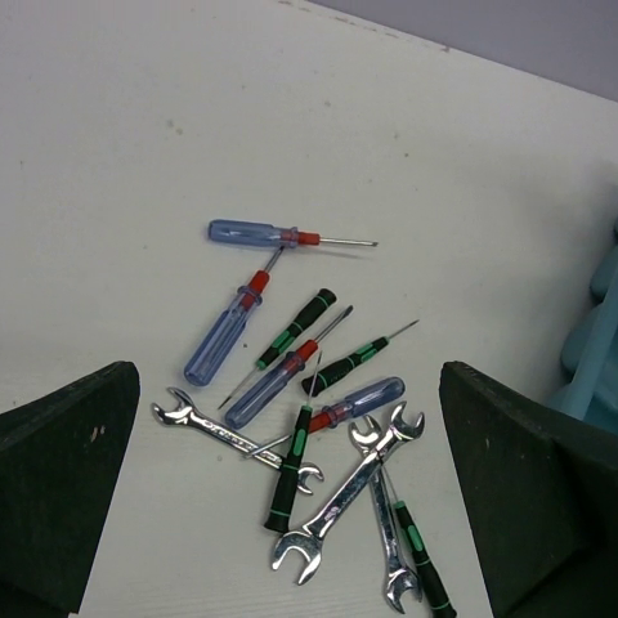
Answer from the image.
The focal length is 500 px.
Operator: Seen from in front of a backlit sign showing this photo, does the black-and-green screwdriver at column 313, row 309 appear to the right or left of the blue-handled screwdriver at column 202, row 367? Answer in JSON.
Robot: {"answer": "right"}
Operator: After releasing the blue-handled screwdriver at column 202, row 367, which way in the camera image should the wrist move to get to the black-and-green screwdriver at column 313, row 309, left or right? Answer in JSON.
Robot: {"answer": "right"}
